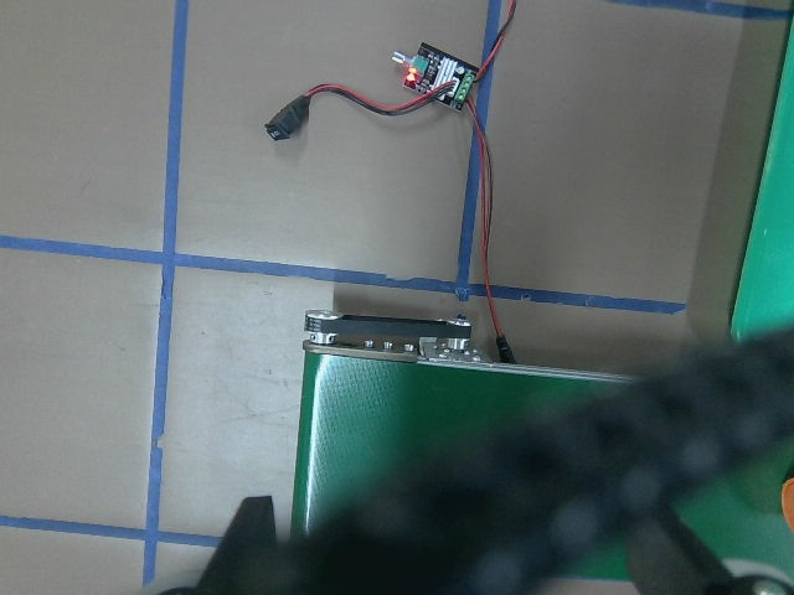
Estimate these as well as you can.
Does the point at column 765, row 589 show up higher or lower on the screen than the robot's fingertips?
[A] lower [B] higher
A

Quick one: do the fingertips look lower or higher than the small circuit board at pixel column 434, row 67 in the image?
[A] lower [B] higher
A

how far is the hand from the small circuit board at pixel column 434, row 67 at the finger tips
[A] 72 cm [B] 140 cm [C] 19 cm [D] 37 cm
D

